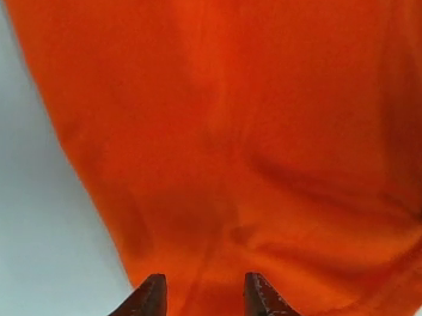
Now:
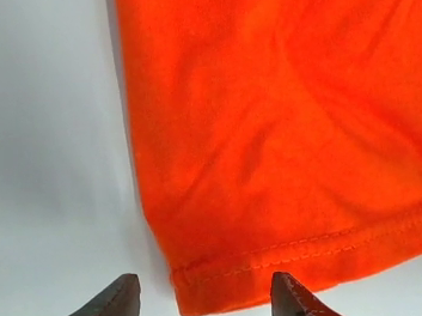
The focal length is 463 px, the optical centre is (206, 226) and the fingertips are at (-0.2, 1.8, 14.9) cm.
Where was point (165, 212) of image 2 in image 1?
out of view
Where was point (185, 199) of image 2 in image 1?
[188, 305]
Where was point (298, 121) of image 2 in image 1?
[276, 220]
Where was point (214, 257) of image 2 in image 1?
out of view
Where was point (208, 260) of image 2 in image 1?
out of view
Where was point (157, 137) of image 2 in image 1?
[142, 246]
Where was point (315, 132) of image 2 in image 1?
[296, 225]
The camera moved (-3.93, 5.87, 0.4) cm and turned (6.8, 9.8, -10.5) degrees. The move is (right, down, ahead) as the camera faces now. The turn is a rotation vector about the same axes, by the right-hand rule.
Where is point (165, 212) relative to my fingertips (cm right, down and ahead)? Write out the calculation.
Same point in image 1: out of view, so can't triangulate
Depth by eye ≈ 16.1 cm
Right of the camera = (x − centre x) × depth ÷ focal length = (165 − 206) × 16.1 ÷ 463 = -1.4 cm
Down from the camera = (y − centre y) × depth ÷ focal length = (212 − 226) × 16.1 ÷ 463 = -0.5 cm
Offset = (right, down, depth) − fingertips = (-1.4, -0.5, 16.1) − (-0.2, 1.8, 14.9) = (-1.2, -2.3, 1.2) cm
Would the fingertips close on that exact spot? no
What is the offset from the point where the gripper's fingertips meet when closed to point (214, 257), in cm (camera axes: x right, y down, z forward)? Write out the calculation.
Same point in image 1: out of view, so can't triangulate
Depth by eye ≈ 16.2 cm
Right of the camera = (x − centre x) × depth ÷ focal length = (214 − 206) × 16.2 ÷ 463 = 0.3 cm
Down from the camera = (y − centre y) × depth ÷ focal length = (257 − 226) × 16.2 ÷ 463 = 1.1 cm
Offset = (right, down, depth) − fingertips = (0.3, 1.1, 16.2) − (-0.2, 1.8, 14.9) = (0.5, -0.7, 1.3) cm
Would the fingertips close on that exact spot? maybe
